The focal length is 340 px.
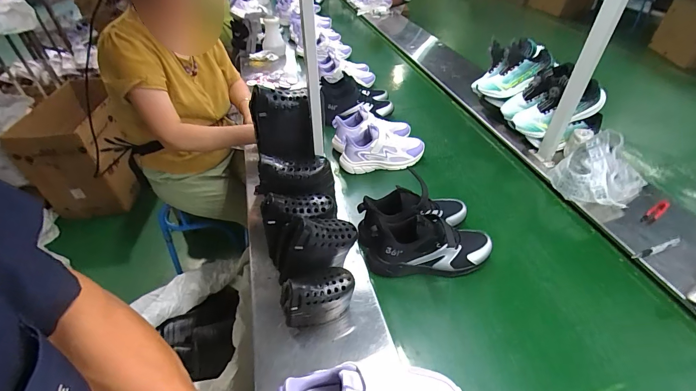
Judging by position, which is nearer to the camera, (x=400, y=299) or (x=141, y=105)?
(x=400, y=299)

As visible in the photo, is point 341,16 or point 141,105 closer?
point 141,105

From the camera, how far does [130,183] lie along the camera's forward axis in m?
1.736

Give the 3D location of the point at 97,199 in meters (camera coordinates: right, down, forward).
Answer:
(-1.314, 0.022, 1.760)

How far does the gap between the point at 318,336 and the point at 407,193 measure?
0.345 metres

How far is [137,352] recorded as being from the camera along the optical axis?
312 mm

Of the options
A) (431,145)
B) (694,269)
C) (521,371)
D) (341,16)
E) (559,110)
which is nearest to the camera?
(521,371)

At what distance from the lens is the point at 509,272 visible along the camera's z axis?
0.720 m

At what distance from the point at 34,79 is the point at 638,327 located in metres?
2.959

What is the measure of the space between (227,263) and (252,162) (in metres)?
0.493

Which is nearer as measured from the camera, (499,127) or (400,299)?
(400,299)

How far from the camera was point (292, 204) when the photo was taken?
620 mm

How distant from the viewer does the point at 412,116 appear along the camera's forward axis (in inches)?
50.64

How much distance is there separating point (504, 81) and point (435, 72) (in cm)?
54.8

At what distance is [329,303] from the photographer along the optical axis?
1.833ft

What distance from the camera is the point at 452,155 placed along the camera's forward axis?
1.033 m

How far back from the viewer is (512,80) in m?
1.007

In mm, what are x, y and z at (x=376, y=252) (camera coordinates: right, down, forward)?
(59, 119, 695)

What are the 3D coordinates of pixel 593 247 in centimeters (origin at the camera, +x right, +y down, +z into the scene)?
(55.4, 11.7, 75.8)

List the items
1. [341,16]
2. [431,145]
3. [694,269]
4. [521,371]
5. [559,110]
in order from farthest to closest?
[341,16]
[431,145]
[559,110]
[694,269]
[521,371]

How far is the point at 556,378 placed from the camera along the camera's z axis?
55.7cm

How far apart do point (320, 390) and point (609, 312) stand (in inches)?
22.09

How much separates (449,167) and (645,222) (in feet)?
1.526
